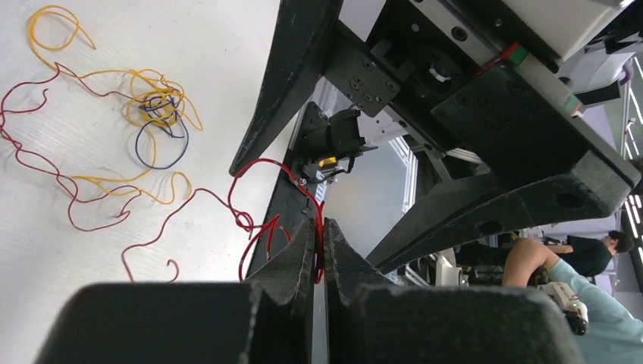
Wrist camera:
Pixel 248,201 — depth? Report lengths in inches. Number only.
20.4
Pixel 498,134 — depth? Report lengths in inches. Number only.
4.8
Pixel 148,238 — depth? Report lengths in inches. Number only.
15.2
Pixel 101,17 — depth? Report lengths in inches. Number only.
14.9
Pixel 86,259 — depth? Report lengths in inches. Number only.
13.0
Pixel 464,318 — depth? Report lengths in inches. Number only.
1.2
